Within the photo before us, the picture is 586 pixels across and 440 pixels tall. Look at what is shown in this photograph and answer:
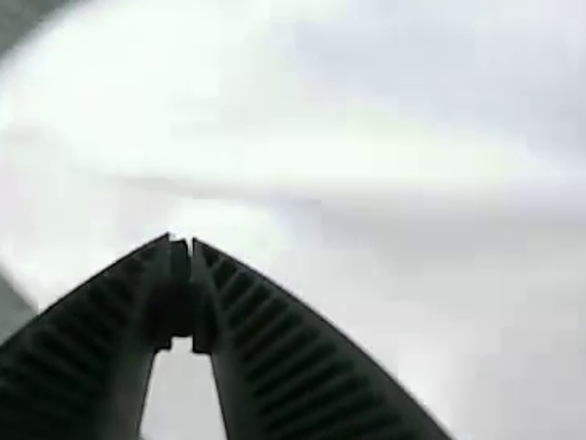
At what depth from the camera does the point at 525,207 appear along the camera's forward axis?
184mm

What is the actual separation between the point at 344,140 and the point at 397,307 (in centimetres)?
5.0

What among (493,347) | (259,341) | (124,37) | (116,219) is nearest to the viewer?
(259,341)

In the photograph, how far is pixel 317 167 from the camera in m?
0.17

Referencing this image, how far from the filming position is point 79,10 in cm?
15.3

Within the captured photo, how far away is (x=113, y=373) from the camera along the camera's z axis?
9.9 centimetres

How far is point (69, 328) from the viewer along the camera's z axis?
0.353 feet

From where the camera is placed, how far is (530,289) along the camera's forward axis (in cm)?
19.6

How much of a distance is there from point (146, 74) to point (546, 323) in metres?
0.12

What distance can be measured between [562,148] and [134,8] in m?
0.10

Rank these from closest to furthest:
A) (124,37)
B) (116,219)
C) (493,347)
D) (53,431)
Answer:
1. (53,431)
2. (124,37)
3. (116,219)
4. (493,347)

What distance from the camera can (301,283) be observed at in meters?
0.19

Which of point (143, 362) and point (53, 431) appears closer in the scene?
point (53, 431)

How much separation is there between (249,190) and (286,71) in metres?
0.03

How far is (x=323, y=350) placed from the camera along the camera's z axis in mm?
108

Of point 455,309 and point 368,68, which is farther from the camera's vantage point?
point 455,309

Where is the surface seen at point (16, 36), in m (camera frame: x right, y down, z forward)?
(-0.061, -0.041, 0.155)

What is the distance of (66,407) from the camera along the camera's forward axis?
0.09 m

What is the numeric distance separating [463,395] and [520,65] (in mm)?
94

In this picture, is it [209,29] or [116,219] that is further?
[116,219]

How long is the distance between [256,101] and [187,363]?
3.03 inches

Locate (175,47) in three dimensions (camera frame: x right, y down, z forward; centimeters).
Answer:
(-2.6, -3.8, 15.8)

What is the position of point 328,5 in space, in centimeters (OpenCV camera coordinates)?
(0.8, -4.7, 15.6)
